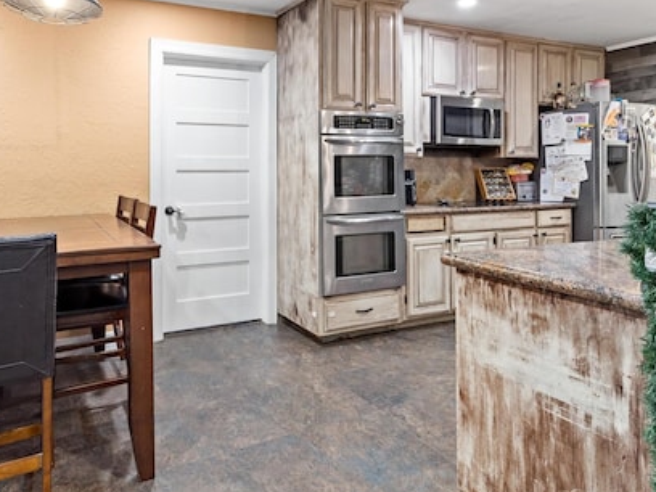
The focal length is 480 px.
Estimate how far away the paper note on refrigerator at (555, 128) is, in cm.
437.1
